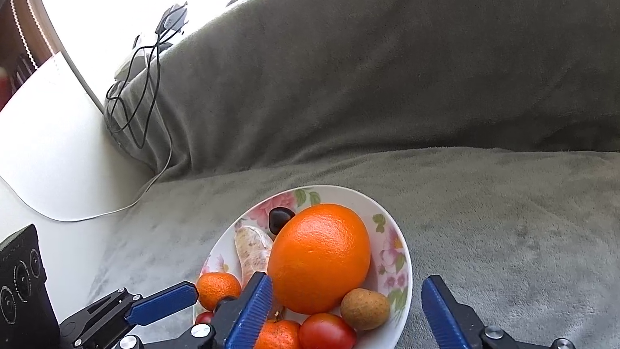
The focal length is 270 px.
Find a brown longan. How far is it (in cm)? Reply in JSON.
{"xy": [365, 309], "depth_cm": 13.9}
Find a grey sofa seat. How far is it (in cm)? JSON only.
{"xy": [538, 248], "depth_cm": 15.7}
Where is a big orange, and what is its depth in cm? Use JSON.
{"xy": [320, 257], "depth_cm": 14.7}
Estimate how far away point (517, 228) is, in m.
0.174
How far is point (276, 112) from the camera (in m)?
0.288
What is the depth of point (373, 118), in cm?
26.5
